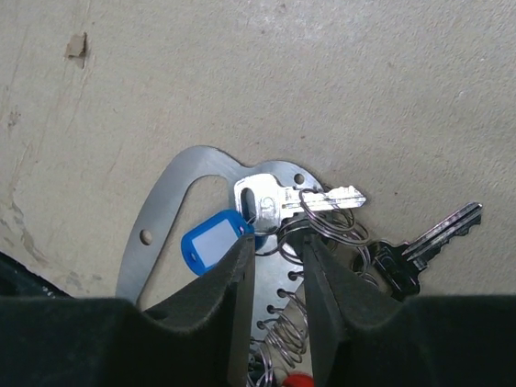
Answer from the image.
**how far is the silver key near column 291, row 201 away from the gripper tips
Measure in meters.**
That's about 0.018 m.

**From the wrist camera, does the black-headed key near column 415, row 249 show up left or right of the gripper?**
It's right for the black-headed key near column 415, row 249.

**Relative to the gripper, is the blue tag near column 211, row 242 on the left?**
Yes

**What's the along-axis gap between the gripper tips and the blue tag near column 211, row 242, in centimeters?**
The blue tag near column 211, row 242: 1.7 cm.

